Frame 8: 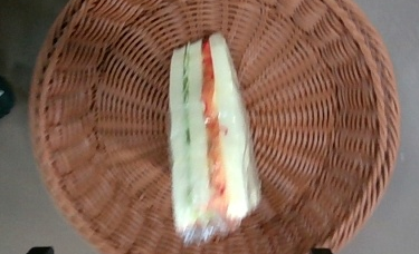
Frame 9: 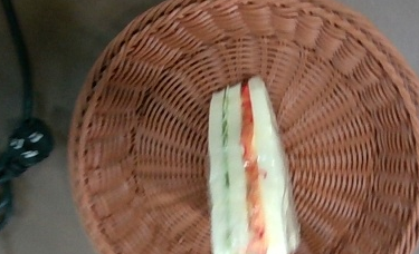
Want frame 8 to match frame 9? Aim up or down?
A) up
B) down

A

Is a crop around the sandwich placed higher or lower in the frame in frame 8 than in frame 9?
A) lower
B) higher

B

